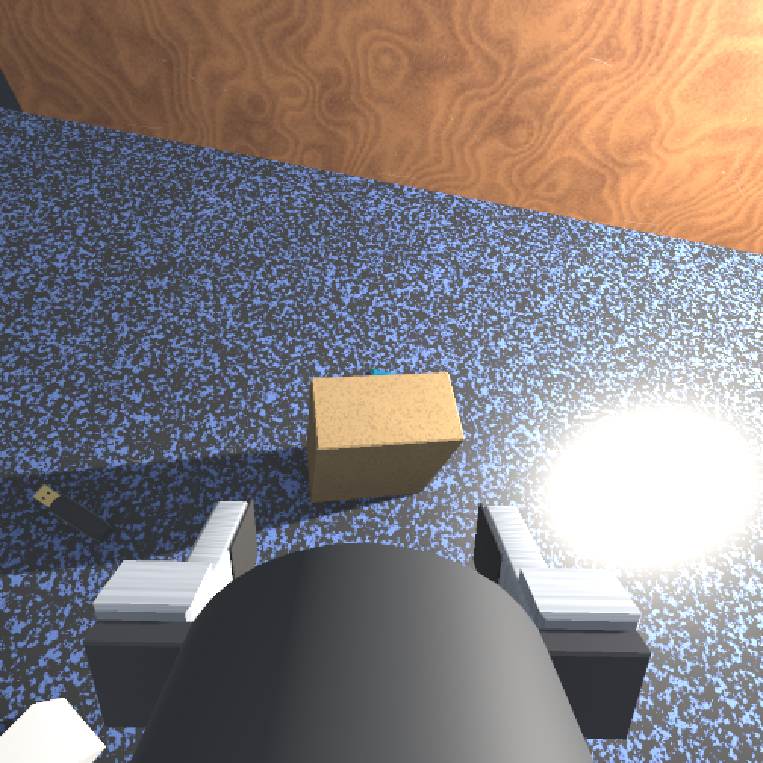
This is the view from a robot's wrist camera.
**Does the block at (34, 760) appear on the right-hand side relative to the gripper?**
No.

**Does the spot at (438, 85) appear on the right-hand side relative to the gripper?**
Yes.

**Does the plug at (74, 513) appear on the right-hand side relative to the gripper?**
No.

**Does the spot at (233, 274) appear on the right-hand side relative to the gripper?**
No.

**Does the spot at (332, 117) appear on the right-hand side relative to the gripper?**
No.

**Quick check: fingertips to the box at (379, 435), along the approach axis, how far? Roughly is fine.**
Roughly 0.08 m.

